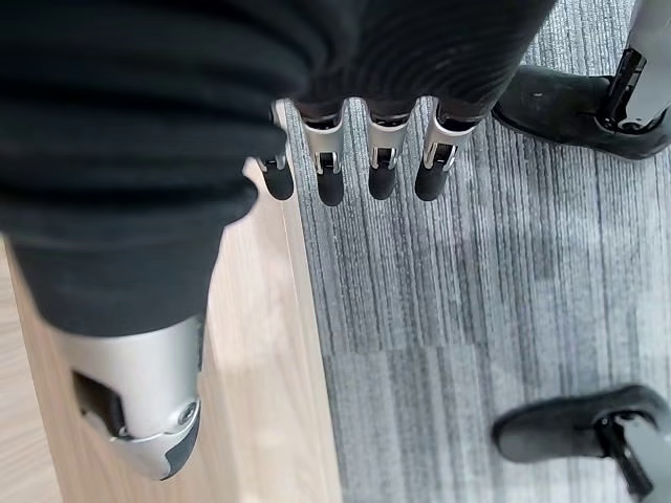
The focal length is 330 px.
From the lens, the spot at (225, 179) is about 2.3 inches away.
The spot at (471, 143) lies at roughly 15.2 inches from the camera.
Of the two, the spot at (230, 362) and the spot at (425, 219), the one nearest the camera is the spot at (230, 362).
Out of the spot at (243, 476) and the spot at (578, 160), closest to the camera is the spot at (243, 476).
